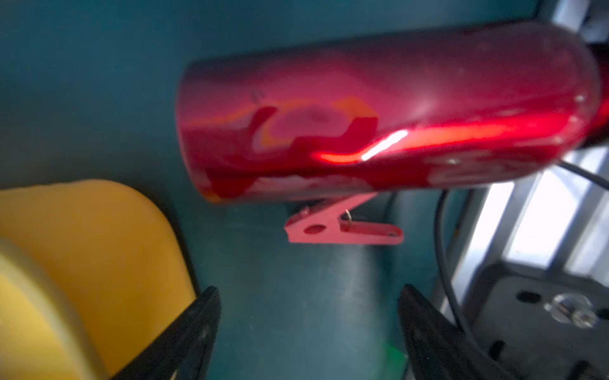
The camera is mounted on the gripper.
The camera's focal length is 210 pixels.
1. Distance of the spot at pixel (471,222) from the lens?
It's 0.108 m away.
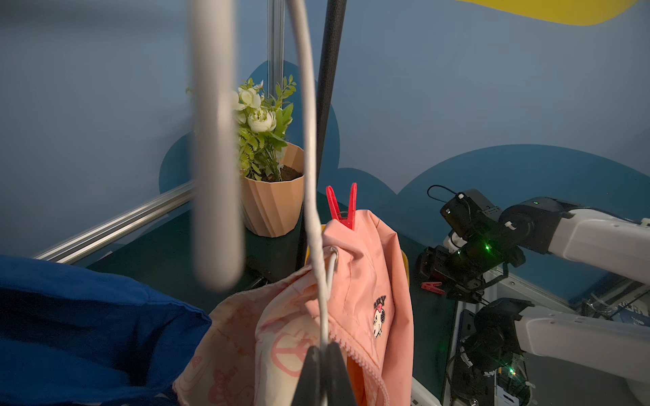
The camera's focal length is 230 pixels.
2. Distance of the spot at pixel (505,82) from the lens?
It's 0.475 m away.
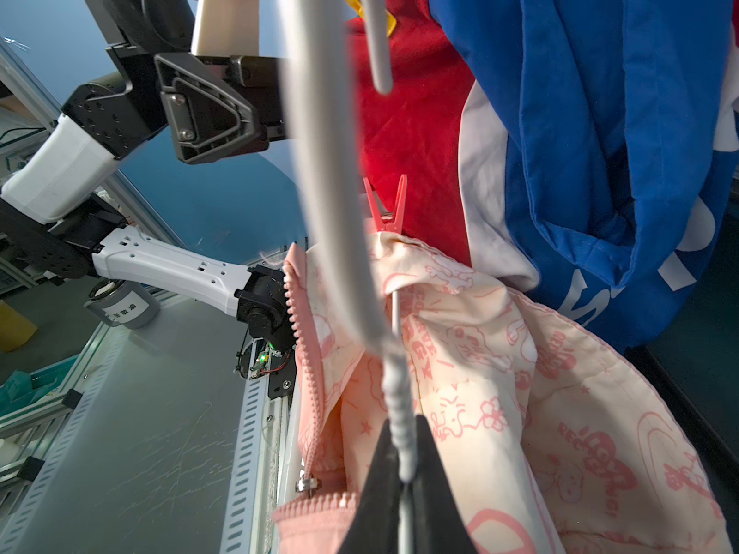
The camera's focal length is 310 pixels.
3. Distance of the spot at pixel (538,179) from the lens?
It's 0.225 m away.
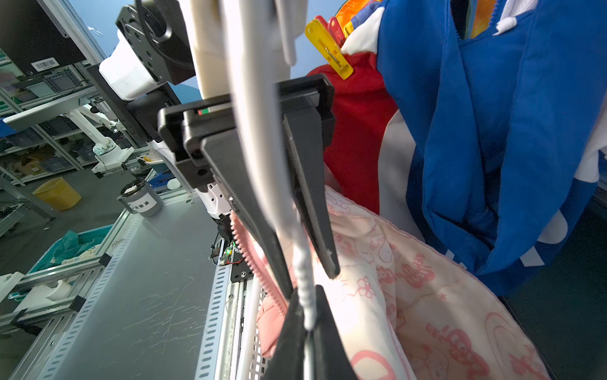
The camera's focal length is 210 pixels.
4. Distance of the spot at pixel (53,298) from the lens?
It's 0.617 m away.
